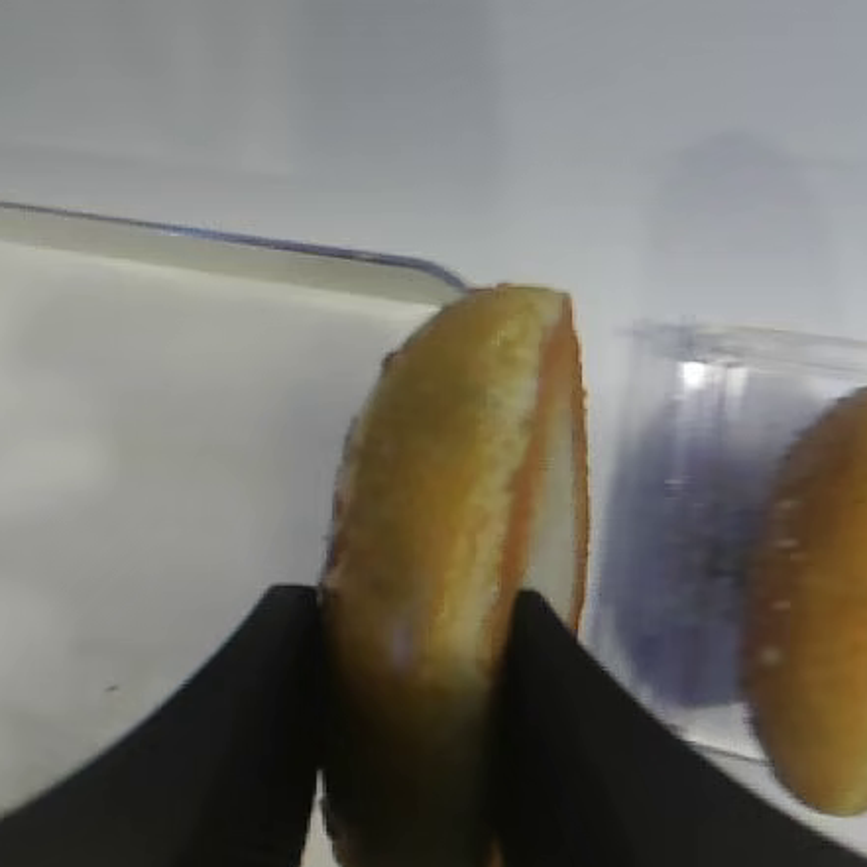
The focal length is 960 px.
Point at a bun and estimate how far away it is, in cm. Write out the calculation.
Position in the image: (860, 555)
Edges: (845, 815), (864, 388)
Apparent size = √((864 - 845)² + (815 - 388)²) = 427 px
True size ≈ 8.5 cm
Depth = focal length · true size / apparent size = 960 · 8.5 / 427 = 19.1 cm
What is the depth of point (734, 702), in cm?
27.2
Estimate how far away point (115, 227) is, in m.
0.31
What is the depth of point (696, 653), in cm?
27.4
